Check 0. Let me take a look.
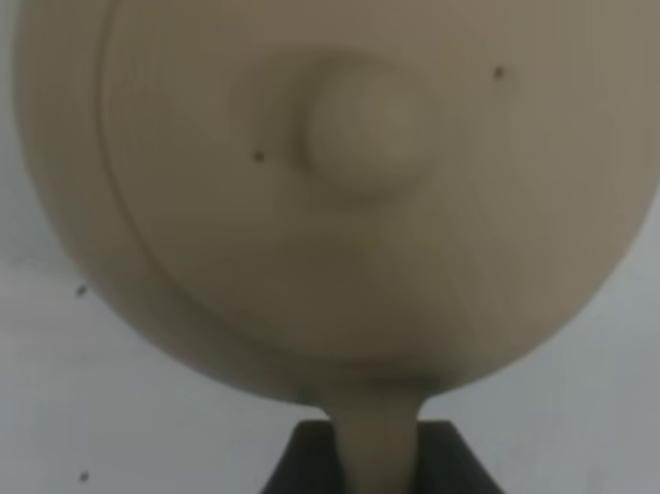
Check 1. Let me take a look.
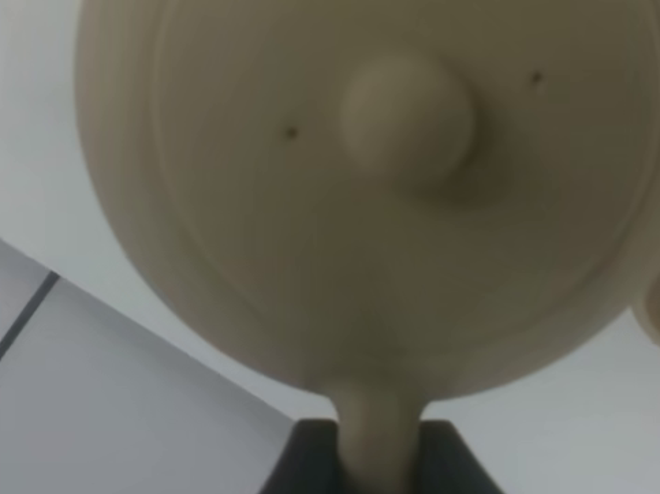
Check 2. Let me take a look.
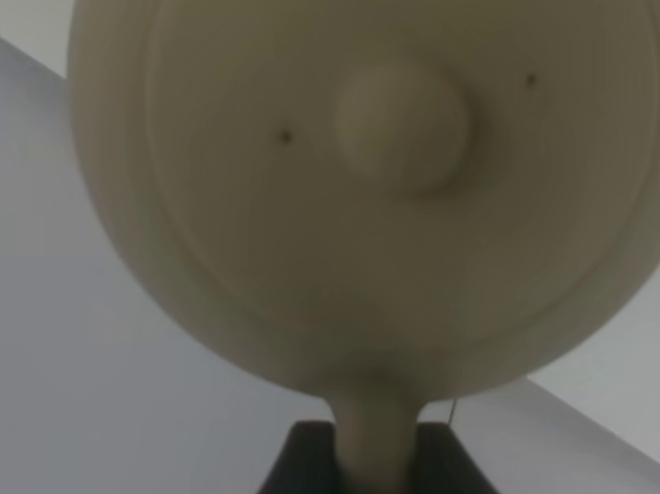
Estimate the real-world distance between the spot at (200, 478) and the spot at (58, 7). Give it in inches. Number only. 9.2
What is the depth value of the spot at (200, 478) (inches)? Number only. 15.9
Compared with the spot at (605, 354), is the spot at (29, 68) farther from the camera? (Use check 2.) nope
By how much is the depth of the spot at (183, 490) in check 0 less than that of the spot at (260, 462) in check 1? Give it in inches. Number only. 6.0
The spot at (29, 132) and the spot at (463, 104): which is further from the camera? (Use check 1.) spot at (29, 132)
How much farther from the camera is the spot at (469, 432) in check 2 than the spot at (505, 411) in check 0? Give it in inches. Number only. 7.9
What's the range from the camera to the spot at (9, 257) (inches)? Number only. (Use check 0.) 8.6
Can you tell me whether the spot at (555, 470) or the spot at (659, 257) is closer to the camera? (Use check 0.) spot at (659, 257)
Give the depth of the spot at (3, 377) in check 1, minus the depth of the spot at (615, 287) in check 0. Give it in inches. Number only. 5.5
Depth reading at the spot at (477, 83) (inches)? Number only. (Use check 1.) 4.0
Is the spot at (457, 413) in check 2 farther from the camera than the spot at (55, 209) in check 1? yep
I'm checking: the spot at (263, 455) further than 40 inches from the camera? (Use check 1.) nope
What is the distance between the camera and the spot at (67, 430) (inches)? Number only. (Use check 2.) 15.3
